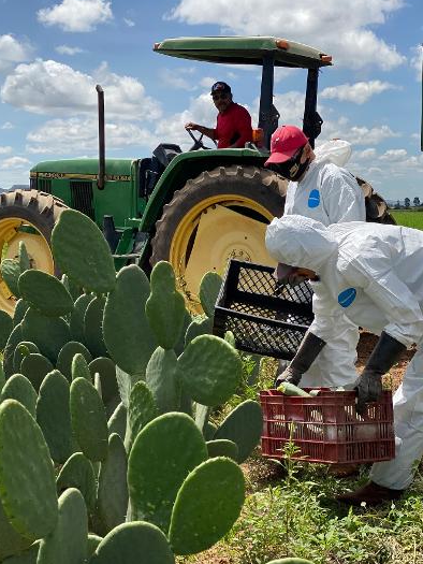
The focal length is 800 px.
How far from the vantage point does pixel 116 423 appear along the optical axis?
2.70 metres

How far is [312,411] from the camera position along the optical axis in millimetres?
3053

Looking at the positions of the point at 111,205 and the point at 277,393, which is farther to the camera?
the point at 111,205

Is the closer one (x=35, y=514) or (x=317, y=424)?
(x=35, y=514)

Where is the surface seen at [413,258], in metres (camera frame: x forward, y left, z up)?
(3.14, -0.79, 0.09)

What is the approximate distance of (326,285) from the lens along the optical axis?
3.29 meters

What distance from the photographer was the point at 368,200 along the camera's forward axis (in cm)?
526

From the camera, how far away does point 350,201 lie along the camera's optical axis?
4.06 m

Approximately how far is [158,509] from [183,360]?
760mm

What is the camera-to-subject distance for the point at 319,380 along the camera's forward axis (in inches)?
167

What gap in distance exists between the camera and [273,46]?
5750 millimetres

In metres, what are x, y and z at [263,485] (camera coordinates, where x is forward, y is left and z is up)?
(3.45, -0.22, -0.87)

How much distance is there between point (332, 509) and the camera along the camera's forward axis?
310 centimetres

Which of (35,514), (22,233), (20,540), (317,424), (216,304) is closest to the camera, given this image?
(35,514)

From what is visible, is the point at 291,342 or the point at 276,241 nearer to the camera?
the point at 276,241

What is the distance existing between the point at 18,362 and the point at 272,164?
1612 millimetres

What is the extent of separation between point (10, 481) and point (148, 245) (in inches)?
195

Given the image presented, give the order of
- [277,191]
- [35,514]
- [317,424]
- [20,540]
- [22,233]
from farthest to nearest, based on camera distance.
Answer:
[22,233]
[277,191]
[317,424]
[20,540]
[35,514]

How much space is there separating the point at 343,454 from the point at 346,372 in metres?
1.28

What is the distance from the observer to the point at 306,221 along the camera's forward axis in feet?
10.4

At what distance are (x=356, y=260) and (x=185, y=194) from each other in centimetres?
282

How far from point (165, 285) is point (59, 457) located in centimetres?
69

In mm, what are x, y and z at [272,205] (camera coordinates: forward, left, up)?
(5310, -402, 506)
